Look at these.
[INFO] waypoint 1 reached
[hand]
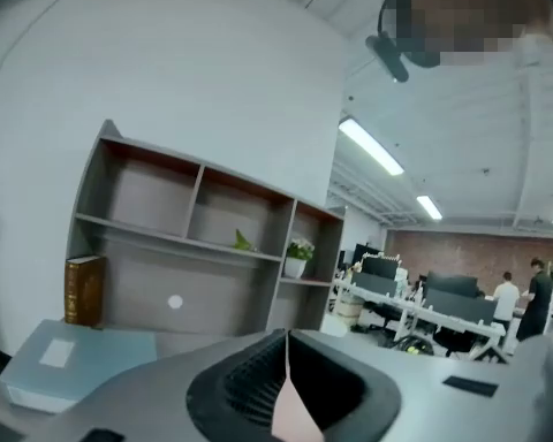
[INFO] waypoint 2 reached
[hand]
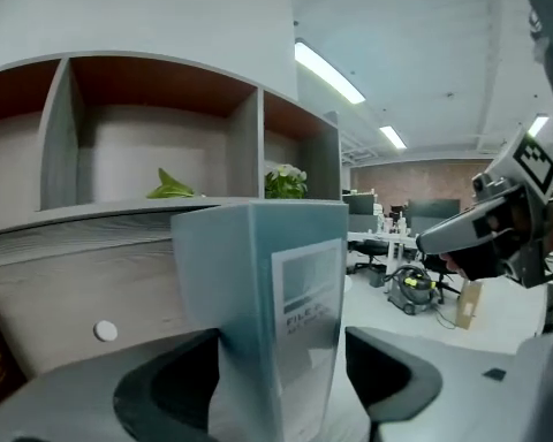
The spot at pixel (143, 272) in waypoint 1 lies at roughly 48cm from the camera.
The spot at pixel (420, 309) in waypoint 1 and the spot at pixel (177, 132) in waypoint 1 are 259cm apart.
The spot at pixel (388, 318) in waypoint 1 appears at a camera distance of 215cm.
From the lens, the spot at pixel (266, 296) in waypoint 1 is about 57cm away.
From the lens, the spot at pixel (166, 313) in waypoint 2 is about 30cm away.
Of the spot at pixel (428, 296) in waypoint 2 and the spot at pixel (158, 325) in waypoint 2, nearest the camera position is the spot at pixel (158, 325) in waypoint 2.
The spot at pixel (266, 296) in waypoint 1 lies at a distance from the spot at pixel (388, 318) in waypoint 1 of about 269cm.
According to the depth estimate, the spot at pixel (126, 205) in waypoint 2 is 17cm from the camera.
